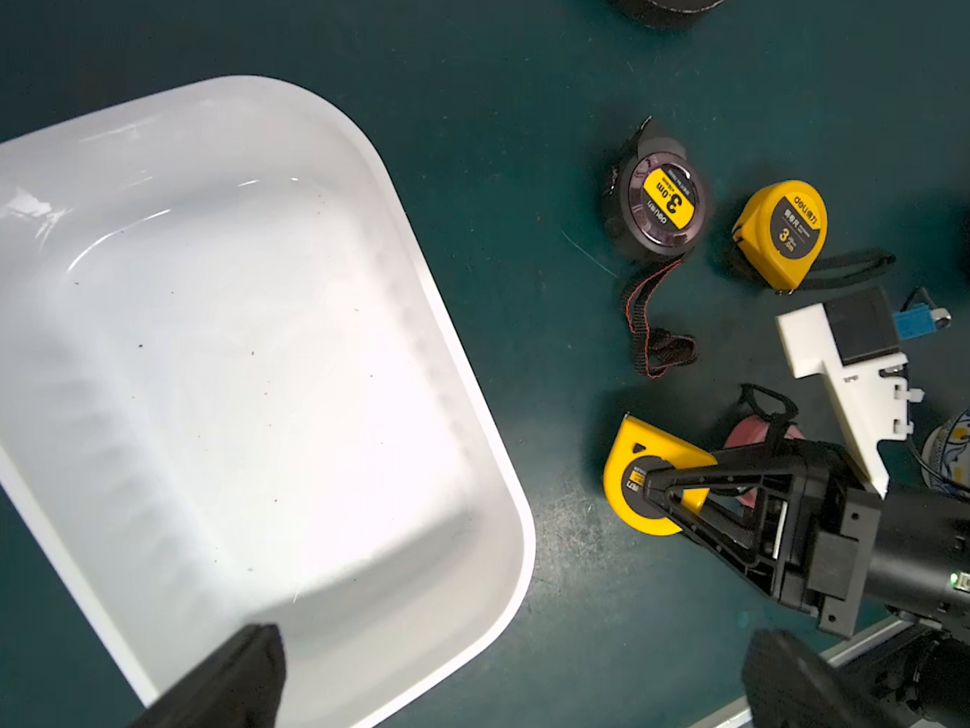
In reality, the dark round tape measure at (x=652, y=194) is 6.0 cm wide.
